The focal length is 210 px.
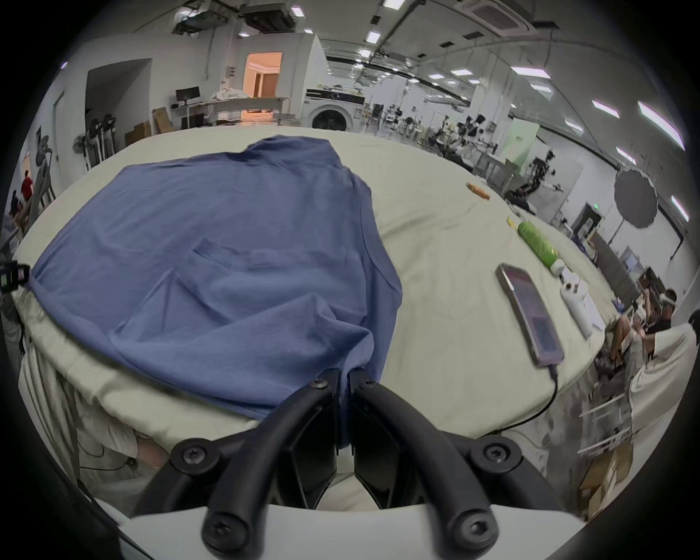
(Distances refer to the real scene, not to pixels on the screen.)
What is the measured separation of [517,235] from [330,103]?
199.8 cm

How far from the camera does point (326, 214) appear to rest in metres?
0.263

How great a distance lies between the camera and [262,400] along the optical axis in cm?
9.6

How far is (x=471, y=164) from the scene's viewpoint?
3.717 meters

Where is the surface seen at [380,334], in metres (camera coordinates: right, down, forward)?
(0.021, 0.038, 0.144)

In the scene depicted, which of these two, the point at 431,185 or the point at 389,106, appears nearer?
the point at 431,185

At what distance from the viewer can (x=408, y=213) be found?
32.6cm

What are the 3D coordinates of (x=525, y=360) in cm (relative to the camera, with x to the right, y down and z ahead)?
(21.1, 9.6, 17.9)

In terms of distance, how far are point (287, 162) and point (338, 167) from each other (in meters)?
0.104

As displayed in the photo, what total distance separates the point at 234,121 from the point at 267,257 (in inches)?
268.54

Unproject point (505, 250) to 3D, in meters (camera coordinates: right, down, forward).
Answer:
(0.315, -0.062, 0.343)

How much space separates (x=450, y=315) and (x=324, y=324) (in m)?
0.146

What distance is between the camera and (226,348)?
0.106 metres

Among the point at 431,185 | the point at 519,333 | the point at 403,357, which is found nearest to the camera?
the point at 403,357

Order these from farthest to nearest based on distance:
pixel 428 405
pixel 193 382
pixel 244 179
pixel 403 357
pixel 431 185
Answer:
1. pixel 431 185
2. pixel 244 179
3. pixel 403 357
4. pixel 428 405
5. pixel 193 382

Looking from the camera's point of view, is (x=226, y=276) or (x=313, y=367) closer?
(x=313, y=367)

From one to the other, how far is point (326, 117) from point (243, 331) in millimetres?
2295

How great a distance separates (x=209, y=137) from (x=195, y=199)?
576 millimetres

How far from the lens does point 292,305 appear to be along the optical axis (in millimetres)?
128

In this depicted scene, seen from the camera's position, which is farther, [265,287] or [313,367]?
[265,287]

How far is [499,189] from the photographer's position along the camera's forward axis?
13.142 feet

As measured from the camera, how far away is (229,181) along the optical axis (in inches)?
11.68

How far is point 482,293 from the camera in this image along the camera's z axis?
23.8 centimetres
